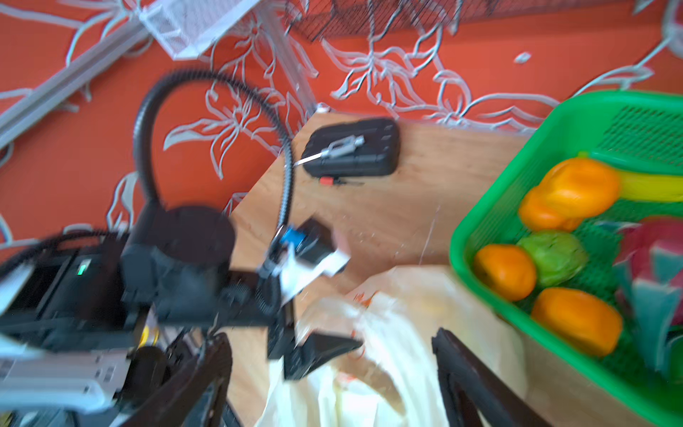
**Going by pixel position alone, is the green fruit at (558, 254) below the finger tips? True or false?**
False

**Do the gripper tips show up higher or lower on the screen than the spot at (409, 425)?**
Higher

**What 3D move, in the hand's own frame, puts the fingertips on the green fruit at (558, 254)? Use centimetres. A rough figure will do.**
Right: 29 centimetres / down: 10 centimetres / forward: 18 centimetres

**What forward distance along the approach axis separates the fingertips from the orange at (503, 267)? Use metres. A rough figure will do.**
Roughly 0.19 metres

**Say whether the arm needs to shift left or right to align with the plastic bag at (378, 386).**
Right

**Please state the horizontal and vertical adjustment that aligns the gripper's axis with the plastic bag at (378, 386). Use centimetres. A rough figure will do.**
Right: 7 centimetres / down: 30 centimetres

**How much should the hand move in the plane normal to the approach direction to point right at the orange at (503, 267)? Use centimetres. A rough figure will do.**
Right: 23 centimetres / down: 12 centimetres

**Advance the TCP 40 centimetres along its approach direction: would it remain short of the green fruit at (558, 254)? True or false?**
False

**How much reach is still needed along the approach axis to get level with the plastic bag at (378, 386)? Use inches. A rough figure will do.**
Roughly 6 inches

